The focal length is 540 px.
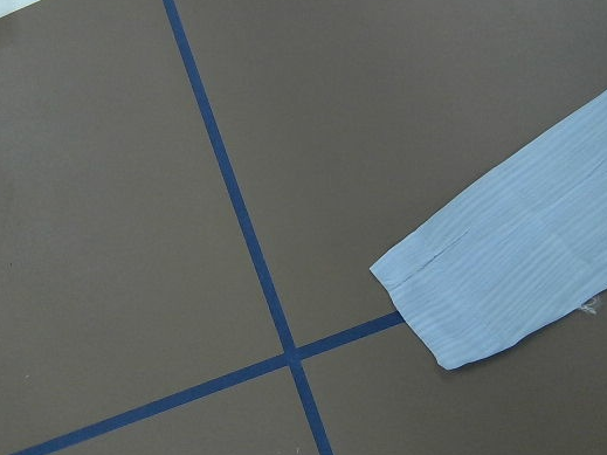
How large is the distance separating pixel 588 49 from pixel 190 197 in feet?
1.174

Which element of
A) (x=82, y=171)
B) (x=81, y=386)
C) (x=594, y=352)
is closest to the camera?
(x=594, y=352)

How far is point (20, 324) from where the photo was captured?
0.469m

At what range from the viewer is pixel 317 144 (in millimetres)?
467

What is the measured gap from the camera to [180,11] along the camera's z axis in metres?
0.503

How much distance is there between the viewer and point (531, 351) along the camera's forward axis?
1.381 feet

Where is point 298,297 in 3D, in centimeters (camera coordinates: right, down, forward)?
(-0.4, 5.7, 44.6)

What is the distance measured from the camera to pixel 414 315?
1.419 ft

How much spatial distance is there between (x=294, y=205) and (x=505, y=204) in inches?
6.75

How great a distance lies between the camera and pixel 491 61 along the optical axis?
1.514ft

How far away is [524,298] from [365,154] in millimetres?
170

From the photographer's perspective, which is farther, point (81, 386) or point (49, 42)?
point (49, 42)

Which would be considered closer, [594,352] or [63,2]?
[594,352]

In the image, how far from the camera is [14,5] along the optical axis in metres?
0.618

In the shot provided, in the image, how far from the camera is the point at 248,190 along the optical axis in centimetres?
46.7

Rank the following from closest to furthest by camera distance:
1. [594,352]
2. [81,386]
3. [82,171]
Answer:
[594,352] < [81,386] < [82,171]

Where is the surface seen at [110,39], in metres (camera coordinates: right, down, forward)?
(-0.181, -0.177, 0.506)

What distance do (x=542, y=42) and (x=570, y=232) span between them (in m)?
0.162

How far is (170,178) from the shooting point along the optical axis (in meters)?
0.476

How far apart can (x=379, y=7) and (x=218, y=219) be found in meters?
0.235

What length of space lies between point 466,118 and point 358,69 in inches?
3.98

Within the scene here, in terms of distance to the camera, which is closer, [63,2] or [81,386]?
[81,386]

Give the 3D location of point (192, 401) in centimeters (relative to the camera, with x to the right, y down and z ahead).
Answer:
(-9.0, 14.1, 44.2)
